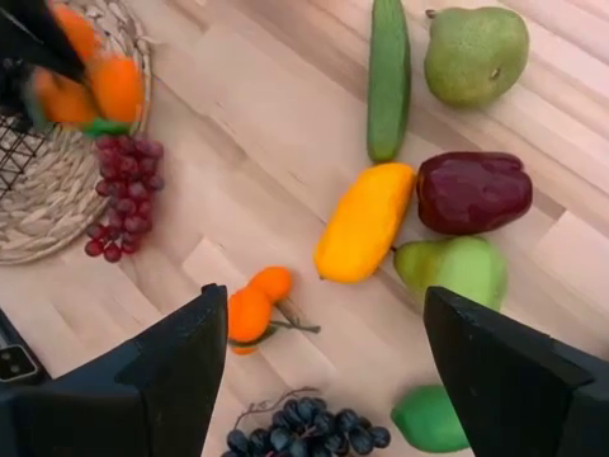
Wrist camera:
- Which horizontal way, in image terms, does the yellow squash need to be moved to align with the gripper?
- left
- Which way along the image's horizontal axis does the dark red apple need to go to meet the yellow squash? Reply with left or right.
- left
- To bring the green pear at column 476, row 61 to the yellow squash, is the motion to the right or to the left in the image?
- left
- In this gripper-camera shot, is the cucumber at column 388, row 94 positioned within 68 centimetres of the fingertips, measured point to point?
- yes
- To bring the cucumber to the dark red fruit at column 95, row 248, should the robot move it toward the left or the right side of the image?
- left
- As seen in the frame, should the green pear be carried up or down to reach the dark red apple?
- down
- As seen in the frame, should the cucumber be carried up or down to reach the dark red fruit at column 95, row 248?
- down
